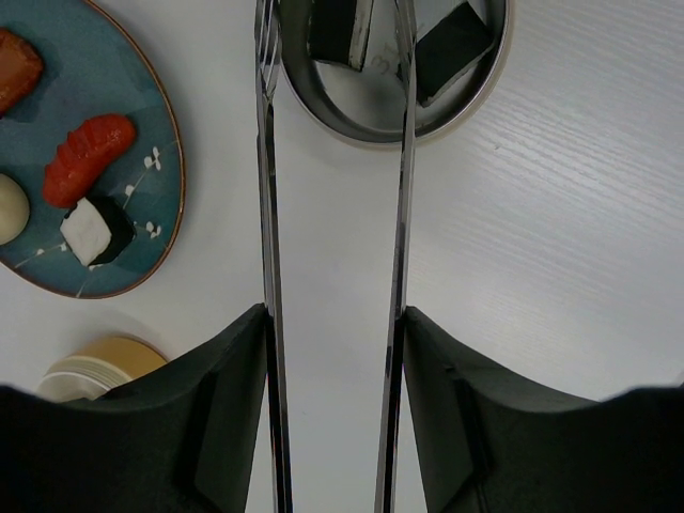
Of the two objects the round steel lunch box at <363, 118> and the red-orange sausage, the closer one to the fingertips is the round steel lunch box.
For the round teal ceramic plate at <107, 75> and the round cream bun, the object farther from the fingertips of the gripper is the round cream bun.
